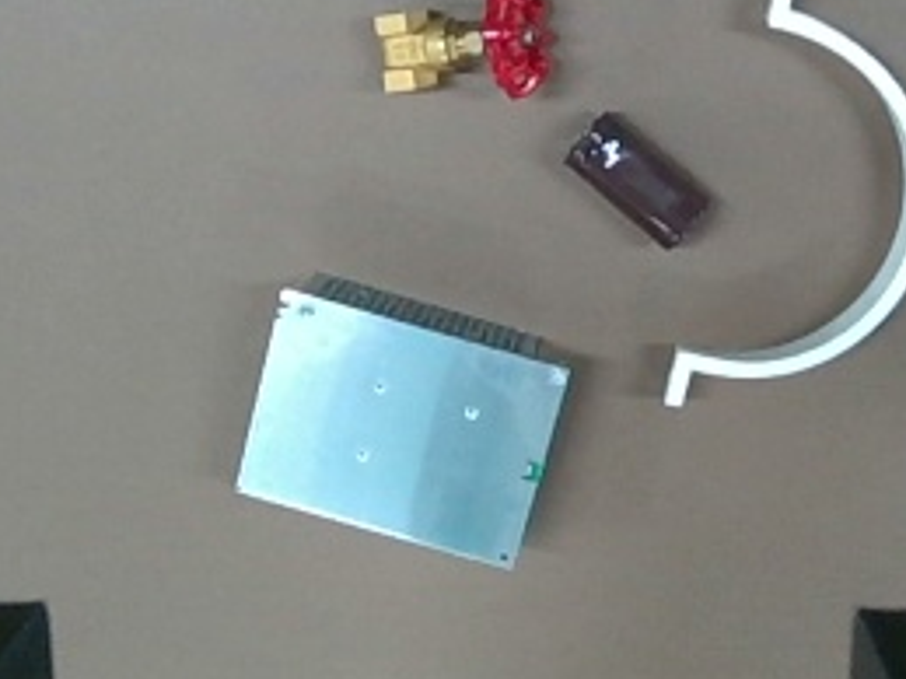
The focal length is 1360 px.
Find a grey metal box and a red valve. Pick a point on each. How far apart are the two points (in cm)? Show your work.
Grey metal box: pixel (404, 414), depth ≈ 59.5 cm
Red valve: pixel (519, 40), depth ≈ 56.2 cm
Difference in the image plane ≈ 16.9 cm
Depth difference = 59.5 - 56.2 = 3.3 cm
Straight-line distance = sqrt(difference in the image plane^2 + depth difference^2) = sqrt(16.9^2 + 3.3^2) = 17.2 cm
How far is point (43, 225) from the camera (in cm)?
63.1
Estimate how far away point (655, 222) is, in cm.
58.8
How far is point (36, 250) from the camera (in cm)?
63.3
